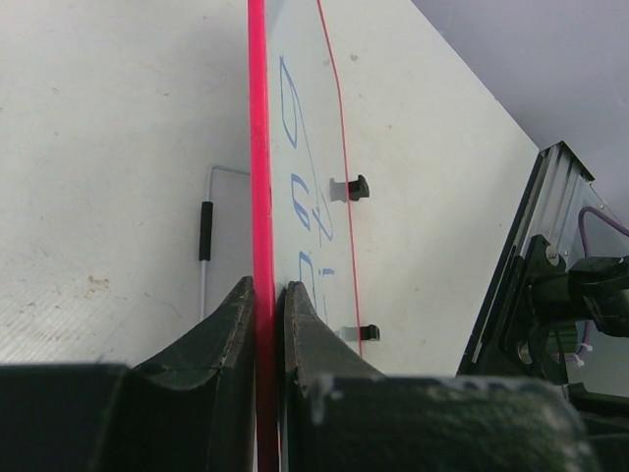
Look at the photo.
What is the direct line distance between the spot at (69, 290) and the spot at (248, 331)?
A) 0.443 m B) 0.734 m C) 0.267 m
C
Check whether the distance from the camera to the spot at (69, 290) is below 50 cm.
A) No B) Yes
B
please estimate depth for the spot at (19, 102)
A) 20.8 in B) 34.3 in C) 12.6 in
C
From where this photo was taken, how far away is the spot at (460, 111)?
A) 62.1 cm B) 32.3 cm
A
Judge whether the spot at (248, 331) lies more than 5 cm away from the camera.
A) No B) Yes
B
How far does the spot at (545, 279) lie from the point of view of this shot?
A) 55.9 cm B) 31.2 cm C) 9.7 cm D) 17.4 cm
A
